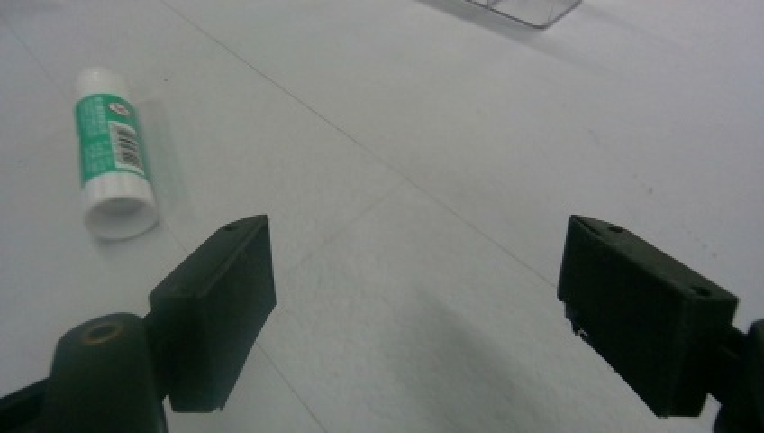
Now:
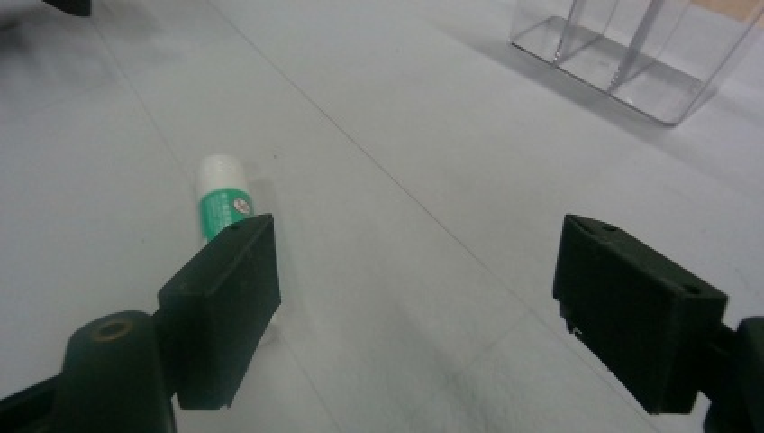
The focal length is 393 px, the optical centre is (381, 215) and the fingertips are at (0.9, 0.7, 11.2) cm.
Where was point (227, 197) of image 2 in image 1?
[102, 100]
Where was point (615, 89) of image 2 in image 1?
[495, 3]
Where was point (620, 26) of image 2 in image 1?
out of view
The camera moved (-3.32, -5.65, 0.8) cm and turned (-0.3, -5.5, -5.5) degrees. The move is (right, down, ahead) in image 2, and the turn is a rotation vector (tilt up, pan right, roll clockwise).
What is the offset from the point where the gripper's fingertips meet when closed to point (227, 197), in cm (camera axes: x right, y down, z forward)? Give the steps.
In image 1: (102, 100)
Lens distortion: small
Without the rotation = (102, 100) rotated by (0.3, 5.5, 5.5) degrees = (166, 82)
Parallax in y = 82 - 197 = -115 px
Pixels from centre = 82 - 215 = -133 px
Depth = (focal length * move down - pixels from centre * move ahead) / parallax = (393 * (-5.65) - (-133) * 0.8) / (-115) = (-2220.45 - (-106.4)) / (-115) = -2114.05 / (-115) = 18.4 cm
Right of the camera = (x - centre x) * depth / focal length = (227 - 381) * 18.4 / 393 = -7.2 cm
Down from the camera = (y - centre y) * depth / focal length = (197 - 215) * 18.4 / 393 = -0.8 cm
From the fingertips = (right, down, depth) - fingertips = (-7.2, -0.8, 18.4) - (0.9, 0.7, 11.2) = (-8.1, -1.5, 7.2) cm
Would the fingertips close on that exact spot? no
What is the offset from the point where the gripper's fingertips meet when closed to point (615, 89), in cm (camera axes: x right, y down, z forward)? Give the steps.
In image 1: (495, 3)
Lens distortion: small
Without the rotation = (495, 3) rotated by (0.3, 5.5, 5.5) degrees = (559, 7)
Parallax in y = 7 - 89 = -82 px
Pixels from centre = 7 - 215 = -208 px
Depth = (focal length * move down - pixels from centre * move ahead) / parallax = (393 * (-5.65) - (-208) * 0.8) / (-82) = (-2220.45 - (-166.4)) / (-82) = -2054.05 / (-82) = 25.0 cm
Right of the camera = (x - centre x) * depth / focal length = (615 - 381) * 25.0 / 393 = 14.9 cm
Down from the camera = (y - centre y) * depth / focal length = (89 - 215) * 25.0 / 393 = -8.0 cm
From the fingertips = (right, down, depth) - fingertips = (14.9, -8.0, 25.0) - (0.9, 0.7, 11.2) = (14.0, -8.7, 13.8) cm
Would the fingertips close on that exact spot? no
